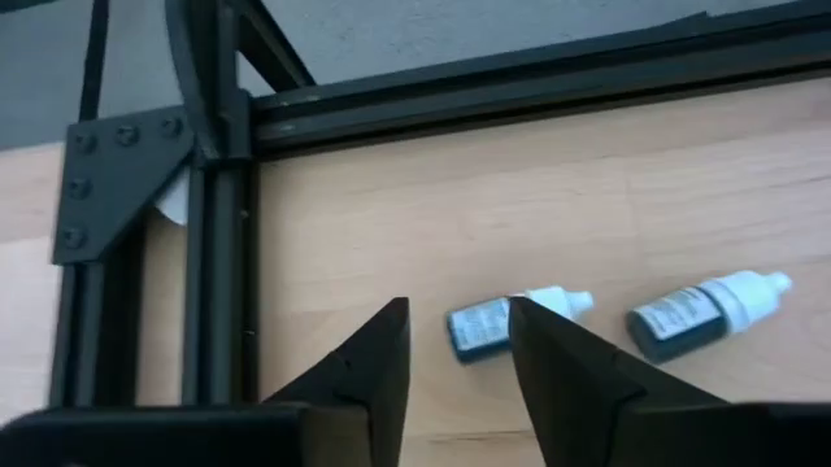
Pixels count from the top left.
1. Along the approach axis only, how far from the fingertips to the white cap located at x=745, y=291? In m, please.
0.020 m along the approach axis.
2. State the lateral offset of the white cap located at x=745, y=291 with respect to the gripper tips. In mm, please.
92 mm to the right, approximately.
